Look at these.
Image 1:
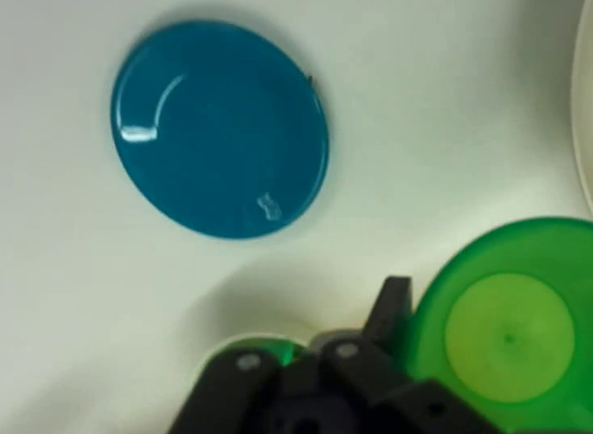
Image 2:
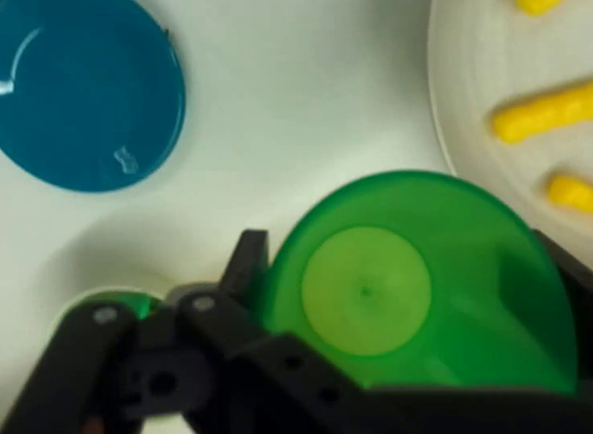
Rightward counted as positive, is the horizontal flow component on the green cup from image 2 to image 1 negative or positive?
positive
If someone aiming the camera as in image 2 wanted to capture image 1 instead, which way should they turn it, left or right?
left
